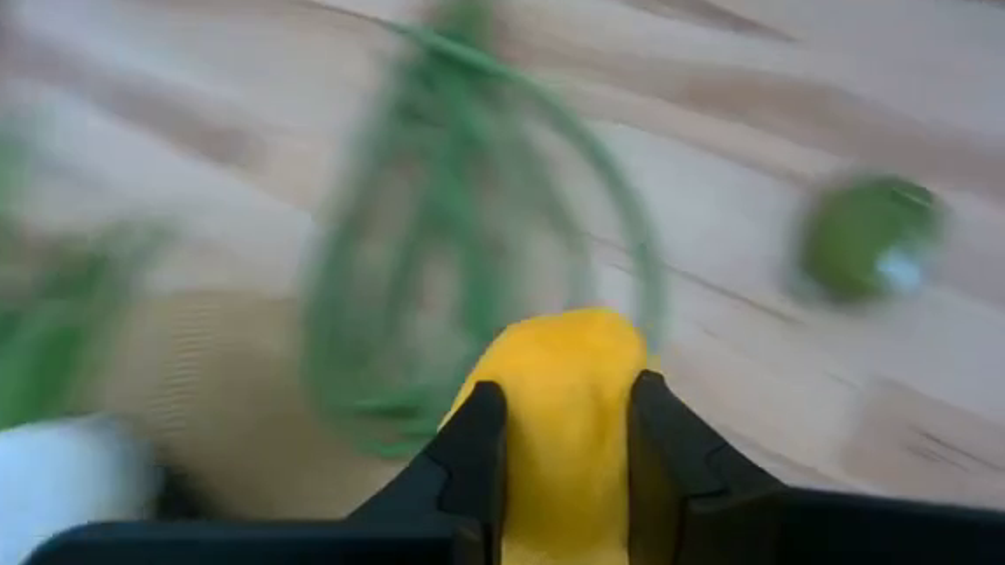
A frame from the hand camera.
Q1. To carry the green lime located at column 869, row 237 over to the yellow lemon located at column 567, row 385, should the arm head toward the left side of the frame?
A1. yes

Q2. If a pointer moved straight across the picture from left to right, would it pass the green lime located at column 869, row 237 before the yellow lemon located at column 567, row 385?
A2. no

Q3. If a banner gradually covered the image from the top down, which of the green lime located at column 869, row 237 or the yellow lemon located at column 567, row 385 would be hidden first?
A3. the green lime

